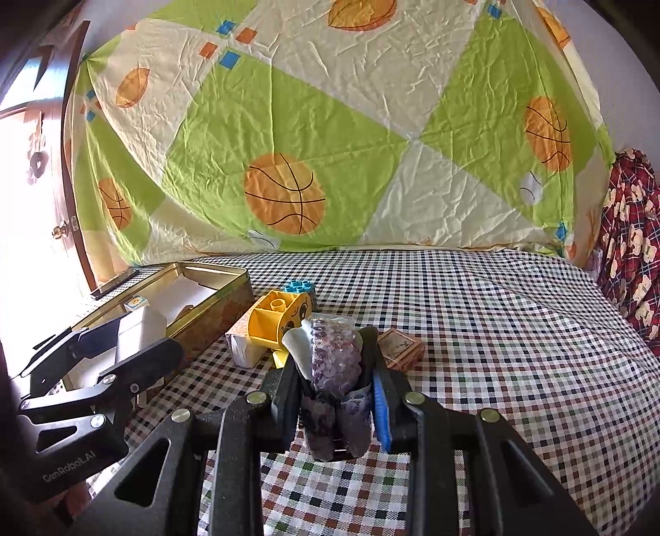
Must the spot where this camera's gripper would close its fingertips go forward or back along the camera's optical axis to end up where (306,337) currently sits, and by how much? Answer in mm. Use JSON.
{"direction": "back", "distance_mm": 26}

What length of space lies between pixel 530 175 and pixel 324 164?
397mm

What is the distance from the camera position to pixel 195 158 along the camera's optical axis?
0.414 m

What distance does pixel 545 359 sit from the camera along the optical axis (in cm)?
18.2

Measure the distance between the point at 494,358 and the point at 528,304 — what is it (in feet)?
0.422

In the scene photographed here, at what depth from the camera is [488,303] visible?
0.287 meters

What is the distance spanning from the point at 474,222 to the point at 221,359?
1.493 feet

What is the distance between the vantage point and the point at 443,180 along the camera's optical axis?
38.5cm

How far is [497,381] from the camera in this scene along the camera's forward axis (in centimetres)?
17.9

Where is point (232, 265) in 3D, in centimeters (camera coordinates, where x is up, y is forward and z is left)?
(3.8, 49.1, 20.7)

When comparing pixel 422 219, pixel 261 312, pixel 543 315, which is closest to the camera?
pixel 261 312

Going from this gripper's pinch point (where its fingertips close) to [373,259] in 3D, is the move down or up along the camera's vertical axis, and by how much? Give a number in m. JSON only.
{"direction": "up", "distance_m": 0.080}

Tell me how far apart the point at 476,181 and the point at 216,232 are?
1.755ft

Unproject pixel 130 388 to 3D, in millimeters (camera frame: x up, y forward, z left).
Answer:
(-48, 81, 93)

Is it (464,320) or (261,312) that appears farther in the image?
(464,320)

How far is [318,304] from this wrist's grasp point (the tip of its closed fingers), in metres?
0.204

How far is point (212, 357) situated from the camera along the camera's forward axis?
9.68 inches

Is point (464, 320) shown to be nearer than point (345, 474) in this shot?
No

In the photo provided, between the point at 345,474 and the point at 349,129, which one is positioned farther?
the point at 349,129

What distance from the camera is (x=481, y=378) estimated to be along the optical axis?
18.7 centimetres

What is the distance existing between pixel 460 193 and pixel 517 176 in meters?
0.132

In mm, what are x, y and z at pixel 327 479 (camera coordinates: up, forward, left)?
(-126, 128, 3)

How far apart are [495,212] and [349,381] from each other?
0.454 meters

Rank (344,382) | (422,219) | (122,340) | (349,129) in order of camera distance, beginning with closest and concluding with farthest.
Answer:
(344,382) → (122,340) → (349,129) → (422,219)

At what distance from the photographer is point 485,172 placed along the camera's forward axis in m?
0.363

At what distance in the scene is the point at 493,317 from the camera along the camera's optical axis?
26.1cm

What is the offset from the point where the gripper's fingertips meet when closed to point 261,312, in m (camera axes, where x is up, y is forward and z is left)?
(0.013, 0.073, 0.060)
